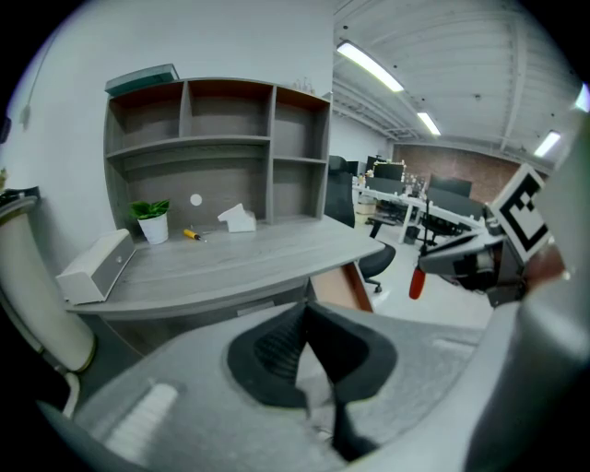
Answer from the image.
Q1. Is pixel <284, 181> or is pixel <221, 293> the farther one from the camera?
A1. pixel <284, 181>

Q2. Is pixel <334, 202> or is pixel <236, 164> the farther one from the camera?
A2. pixel <334, 202>

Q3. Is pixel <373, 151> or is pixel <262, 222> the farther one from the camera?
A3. pixel <373, 151>

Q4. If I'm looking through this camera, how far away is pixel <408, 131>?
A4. roughly 326.1cm

